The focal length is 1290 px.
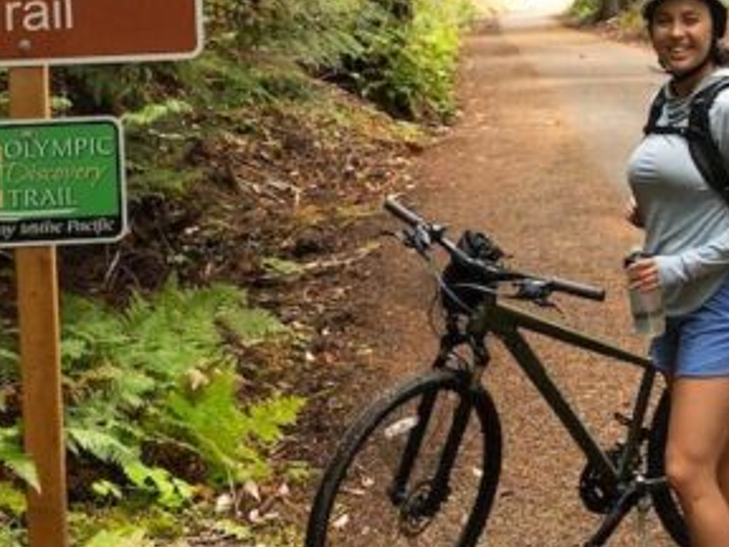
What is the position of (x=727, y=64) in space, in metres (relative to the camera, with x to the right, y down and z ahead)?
(1.17, -0.67, 4.11)

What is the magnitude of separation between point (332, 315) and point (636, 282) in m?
4.33

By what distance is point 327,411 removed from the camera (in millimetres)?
6669

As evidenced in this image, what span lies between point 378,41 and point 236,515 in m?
11.1

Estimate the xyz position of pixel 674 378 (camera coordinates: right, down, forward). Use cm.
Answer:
(101, 34, 419)

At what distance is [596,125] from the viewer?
16.5 meters

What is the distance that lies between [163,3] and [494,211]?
770cm

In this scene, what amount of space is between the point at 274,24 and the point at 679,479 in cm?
627

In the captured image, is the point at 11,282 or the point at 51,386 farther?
the point at 11,282

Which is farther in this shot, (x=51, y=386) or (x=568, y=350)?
(x=568, y=350)

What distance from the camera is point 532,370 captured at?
4.54 meters

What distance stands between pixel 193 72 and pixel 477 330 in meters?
4.14

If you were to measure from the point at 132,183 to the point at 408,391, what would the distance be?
3397 mm

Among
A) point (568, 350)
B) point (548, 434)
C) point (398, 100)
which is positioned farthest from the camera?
point (398, 100)

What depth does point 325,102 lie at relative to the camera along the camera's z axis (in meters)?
10.9

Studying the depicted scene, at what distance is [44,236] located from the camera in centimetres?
391

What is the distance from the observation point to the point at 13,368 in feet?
17.7

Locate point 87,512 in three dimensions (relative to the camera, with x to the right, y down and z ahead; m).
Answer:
(-1.11, 0.96, 5.24)

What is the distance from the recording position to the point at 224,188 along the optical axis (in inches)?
419

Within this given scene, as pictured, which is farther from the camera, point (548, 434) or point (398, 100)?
point (398, 100)

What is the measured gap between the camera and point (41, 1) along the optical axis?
3.83m

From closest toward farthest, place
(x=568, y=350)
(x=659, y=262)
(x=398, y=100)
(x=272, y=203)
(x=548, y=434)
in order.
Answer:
1. (x=659, y=262)
2. (x=548, y=434)
3. (x=568, y=350)
4. (x=272, y=203)
5. (x=398, y=100)

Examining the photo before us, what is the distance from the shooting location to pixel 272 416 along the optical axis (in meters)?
5.68
